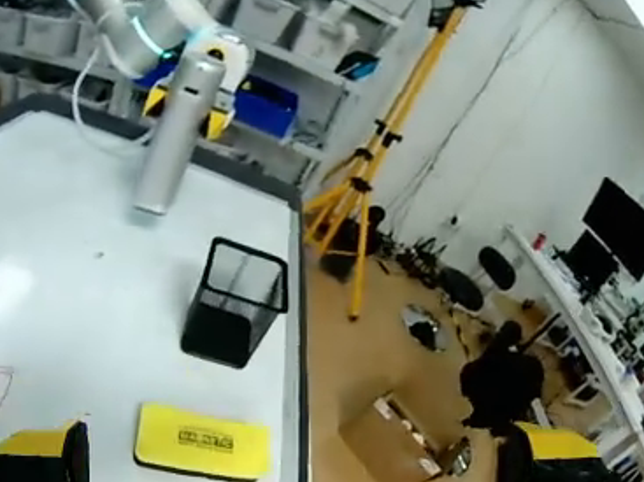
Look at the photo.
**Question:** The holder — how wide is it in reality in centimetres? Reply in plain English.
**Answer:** The breadth of the holder is about 7.0 centimeters.

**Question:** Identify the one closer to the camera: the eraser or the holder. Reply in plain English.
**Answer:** Comparing the eraser and the holder, the smaller distance from the camera belongs to the eraser.

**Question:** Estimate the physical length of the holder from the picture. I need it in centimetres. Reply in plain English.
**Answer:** The span of the holder along its longest direction is 12.1 centimeters.

